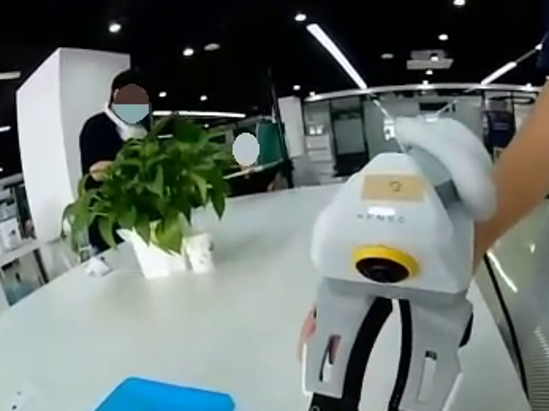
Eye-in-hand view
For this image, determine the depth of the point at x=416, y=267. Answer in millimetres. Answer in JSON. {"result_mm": 127}
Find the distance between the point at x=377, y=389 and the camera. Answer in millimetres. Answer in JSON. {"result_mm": 253}
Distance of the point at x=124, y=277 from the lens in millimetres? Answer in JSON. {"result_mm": 779}
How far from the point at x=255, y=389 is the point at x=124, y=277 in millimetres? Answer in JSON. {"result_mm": 610}
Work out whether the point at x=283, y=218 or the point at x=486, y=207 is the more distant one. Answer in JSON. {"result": "point at x=283, y=218"}
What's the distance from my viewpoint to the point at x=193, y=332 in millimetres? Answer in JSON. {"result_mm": 431}
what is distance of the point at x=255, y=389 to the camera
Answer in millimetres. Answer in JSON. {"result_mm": 290}
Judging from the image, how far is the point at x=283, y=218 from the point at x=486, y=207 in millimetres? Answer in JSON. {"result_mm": 965}
